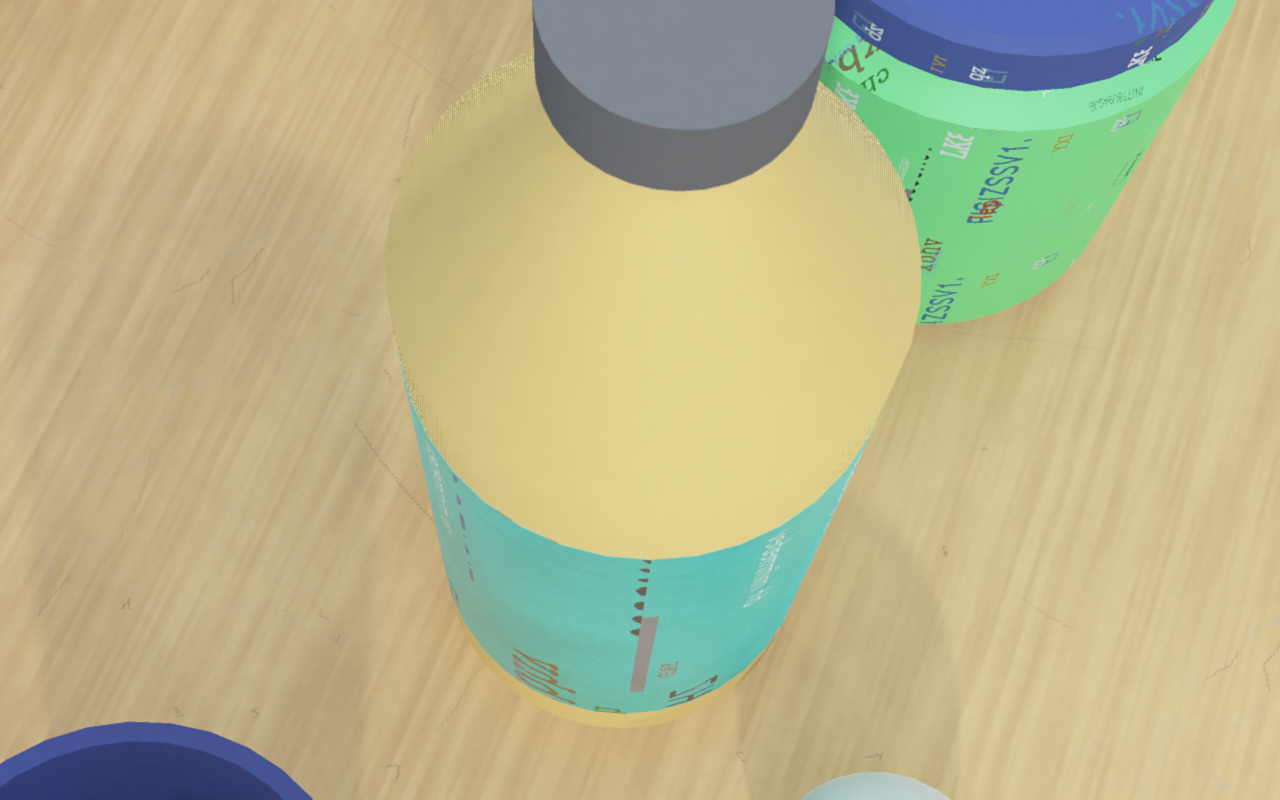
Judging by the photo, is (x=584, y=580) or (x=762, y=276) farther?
(x=584, y=580)

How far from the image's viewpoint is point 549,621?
29.3 centimetres

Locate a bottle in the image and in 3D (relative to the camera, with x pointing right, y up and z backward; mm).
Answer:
[645, 341], at (1, 7, -212)

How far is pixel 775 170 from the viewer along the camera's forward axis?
203 mm

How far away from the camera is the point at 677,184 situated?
0.624 feet

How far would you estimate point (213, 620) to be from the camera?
0.367 meters

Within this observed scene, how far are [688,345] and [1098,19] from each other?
12.0 centimetres

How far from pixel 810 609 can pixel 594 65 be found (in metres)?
0.208

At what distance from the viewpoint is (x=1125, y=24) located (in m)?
0.296

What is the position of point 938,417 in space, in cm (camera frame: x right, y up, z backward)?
(6.2, -0.4, -38.8)

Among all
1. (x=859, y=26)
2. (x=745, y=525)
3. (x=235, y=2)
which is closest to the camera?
(x=745, y=525)

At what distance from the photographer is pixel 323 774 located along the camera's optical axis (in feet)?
1.172

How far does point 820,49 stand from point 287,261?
23.0 centimetres

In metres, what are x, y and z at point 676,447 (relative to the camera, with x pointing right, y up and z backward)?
(0.004, -0.006, -0.223)

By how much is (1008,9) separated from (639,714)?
145 mm

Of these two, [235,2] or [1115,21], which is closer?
[1115,21]

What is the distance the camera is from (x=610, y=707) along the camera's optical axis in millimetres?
344

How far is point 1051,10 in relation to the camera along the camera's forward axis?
0.296 meters
